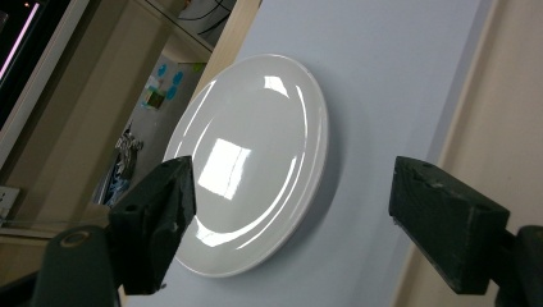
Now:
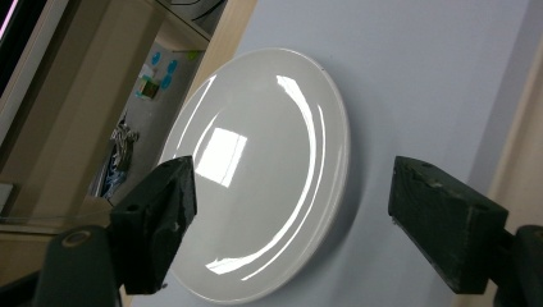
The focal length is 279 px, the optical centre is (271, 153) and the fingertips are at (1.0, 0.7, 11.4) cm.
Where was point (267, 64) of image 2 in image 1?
[261, 69]
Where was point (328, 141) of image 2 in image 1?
[309, 137]
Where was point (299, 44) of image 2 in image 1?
[292, 51]
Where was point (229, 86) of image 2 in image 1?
[228, 89]
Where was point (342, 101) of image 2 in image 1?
[324, 101]
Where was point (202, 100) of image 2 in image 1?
[203, 102]
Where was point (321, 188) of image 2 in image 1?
[299, 179]
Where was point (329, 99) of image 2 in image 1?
[313, 99]
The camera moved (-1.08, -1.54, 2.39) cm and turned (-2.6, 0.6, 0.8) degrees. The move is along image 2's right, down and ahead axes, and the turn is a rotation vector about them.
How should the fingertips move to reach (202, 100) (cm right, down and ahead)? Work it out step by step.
Same point in image 1: (203, 102)
Lens distortion: small
With the camera's turn undone = (203, 102) rotated by (2.6, -0.6, -0.8) degrees = (198, 90)
Shift in y = 90 − 100 = -10 px
Pixels from centre = 90 − 153 = -63 px
Depth = (focal length × move down − pixels from centre × move ahead) ÷ shift = (279 × (-1.54) − (-63) × 2.39) ÷ (-10) = (-429.66 − (-150.57)) ÷ (-10) = -279.09 ÷ (-10) = 27.9 cm
Right of the camera = (x − centre x) × depth ÷ focal length = (202 − 271) × 27.9 ÷ 279 = -6.9 cm
Down from the camera = (y − centre y) × depth ÷ focal length = (100 − 153) × 27.9 ÷ 279 = -5.3 cm
From the fingertips = (right, down, depth) − fingertips = (-6.9, -5.3, 27.9) − (1.0, 0.7, 11.4) = (-7.9, -6.0, 16.5) cm
Is that point where the fingertips would close? no
